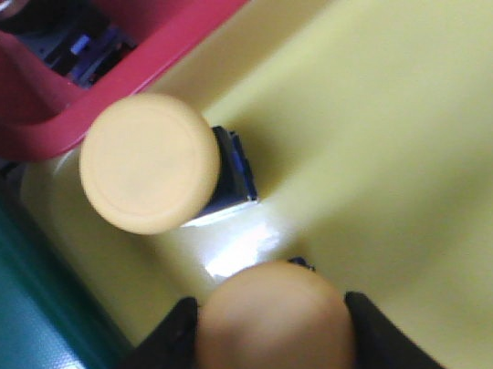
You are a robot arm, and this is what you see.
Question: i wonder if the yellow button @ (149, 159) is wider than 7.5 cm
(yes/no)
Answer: No.

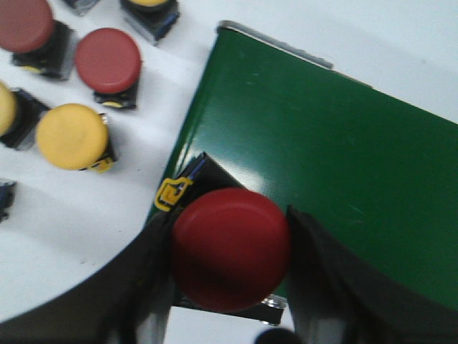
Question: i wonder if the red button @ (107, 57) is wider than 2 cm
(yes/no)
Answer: Yes.

